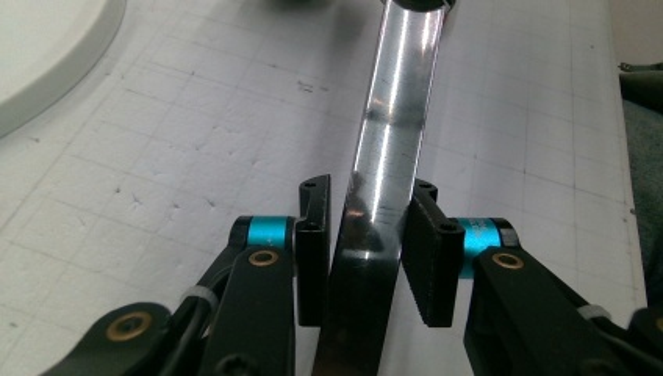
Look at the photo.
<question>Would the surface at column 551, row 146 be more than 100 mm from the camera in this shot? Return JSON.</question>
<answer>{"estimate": true}</answer>
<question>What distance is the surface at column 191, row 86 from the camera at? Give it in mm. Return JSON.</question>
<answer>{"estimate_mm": 165}</answer>
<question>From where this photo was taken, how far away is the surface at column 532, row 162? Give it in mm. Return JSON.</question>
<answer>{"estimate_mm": 160}</answer>
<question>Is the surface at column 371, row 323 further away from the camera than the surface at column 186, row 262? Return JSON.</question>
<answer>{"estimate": false}</answer>
